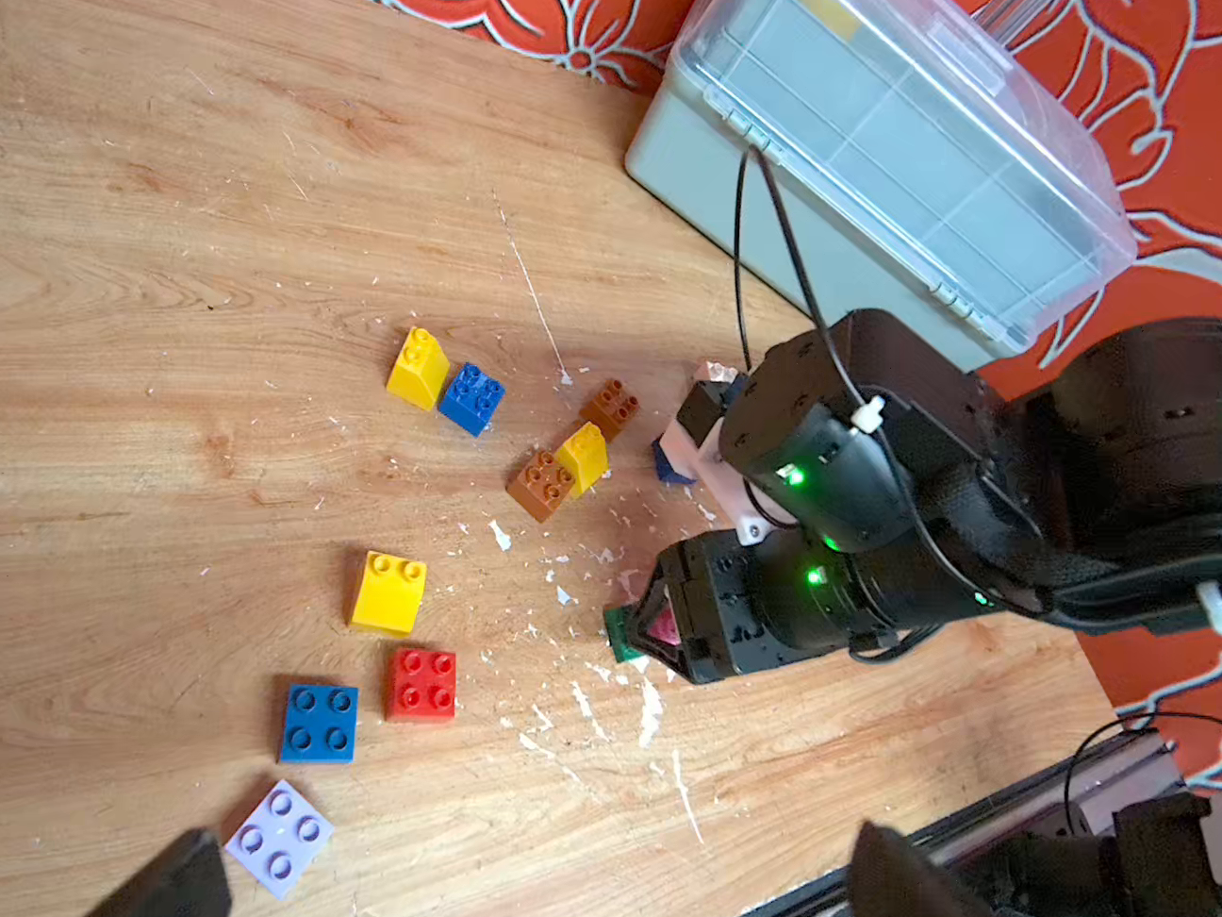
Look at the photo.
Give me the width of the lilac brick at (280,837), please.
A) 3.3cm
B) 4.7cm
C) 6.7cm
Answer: A) 3.3cm
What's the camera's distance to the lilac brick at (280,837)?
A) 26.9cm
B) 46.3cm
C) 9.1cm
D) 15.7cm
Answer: A) 26.9cm
